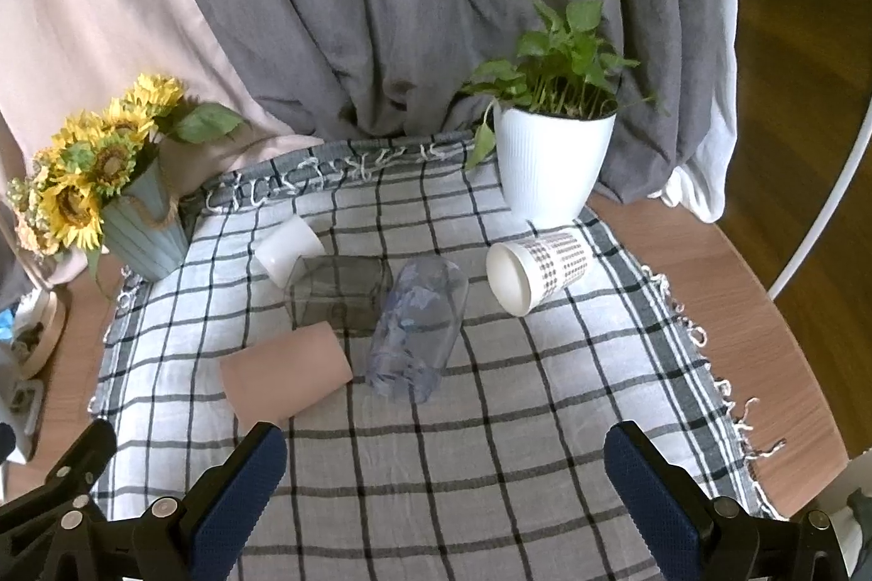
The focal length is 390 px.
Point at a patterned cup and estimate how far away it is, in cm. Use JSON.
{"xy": [527, 271], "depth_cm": 33.6}
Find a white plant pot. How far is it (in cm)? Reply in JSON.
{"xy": [548, 158], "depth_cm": 37.8}
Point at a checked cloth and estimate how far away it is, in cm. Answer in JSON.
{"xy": [457, 526], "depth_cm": 27.0}
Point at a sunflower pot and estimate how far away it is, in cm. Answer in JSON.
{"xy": [143, 228], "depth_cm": 38.5}
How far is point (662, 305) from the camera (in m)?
0.373
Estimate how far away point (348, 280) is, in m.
0.366
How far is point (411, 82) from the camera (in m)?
0.427
